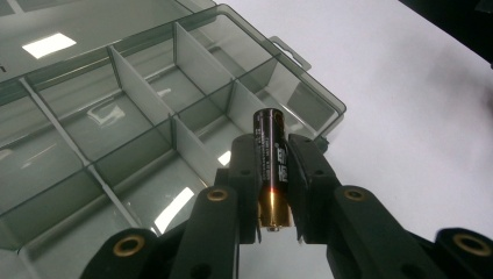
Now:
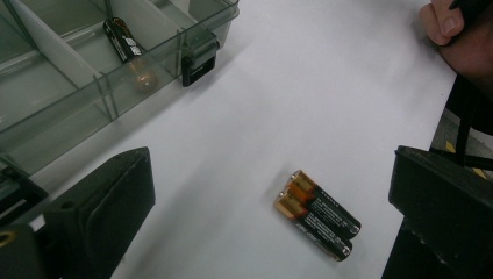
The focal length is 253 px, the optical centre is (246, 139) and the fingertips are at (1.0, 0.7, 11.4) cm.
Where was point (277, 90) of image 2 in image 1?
[368, 181]
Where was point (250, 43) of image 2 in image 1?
[340, 132]
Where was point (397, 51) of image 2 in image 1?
[477, 133]
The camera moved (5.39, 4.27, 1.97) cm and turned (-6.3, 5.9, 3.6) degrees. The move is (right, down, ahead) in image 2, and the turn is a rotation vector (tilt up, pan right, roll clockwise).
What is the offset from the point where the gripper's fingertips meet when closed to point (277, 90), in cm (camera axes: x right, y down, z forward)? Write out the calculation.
Same point in image 1: (368, 181)
Lens distortion: small
Corrected for the turn = (368, 181) rotated by (6.3, -5.9, -3.6) degrees = (338, 145)
Shift in x = 338 − 277 = 61 px
Pixels from centre = 338 − 246 = 92 px
Depth = (focal length × move right − pixels from centre × move ahead) / shift = (253 × 5.39 − 92 × 1.97) / 61 = (1363.67 − 181.24) / 61 = 1182.43 / 61 = 19.4 cm
Right of the camera = (x − centre x) × depth / focal length = (277 − 246) × 19.4 / 253 = 2.4 cm
Down from the camera = (y − centre y) × depth / focal length = (90 − 139) × 19.4 / 253 = -3.8 cm
From the fingertips = (right, down, depth) − fingertips = (2.4, -3.8, 19.4) − (1.0, 0.7, 11.4) = (1.4, -4.5, 8.0) cm
Is that point where the fingertips would close? no
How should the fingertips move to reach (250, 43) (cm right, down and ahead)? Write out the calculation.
Same point in image 1: (340, 132)
Lens distortion: small
Corrected for the turn = (340, 132) rotated by (6.3, -5.9, -3.6) degrees = (311, 100)
Shift in x = 311 − 250 = 61 px
Pixels from centre = 311 − 246 = 65 px
Depth = (focal length × move right − pixels from centre × move ahead) / shift = (253 × 5.39 − 65 × 1.97) / 61 = (1363.67 − 128.05) / 61 = 1235.62 / 61 = 20.3 cm
Right of the camera = (x − centre x) × depth / focal length = (250 − 246) × 20.3 / 253 = 0.3 cm
Down from the camera = (y − centre y) × depth / focal length = (43 − 139) × 20.3 / 253 = -7.7 cm
From the fingertips = (right, down, depth) − fingertips = (0.3, -7.7, 20.3) − (1.0, 0.7, 11.4) = (-0.7, -8.4, 8.9) cm
Is that point where the fingertips would close? no
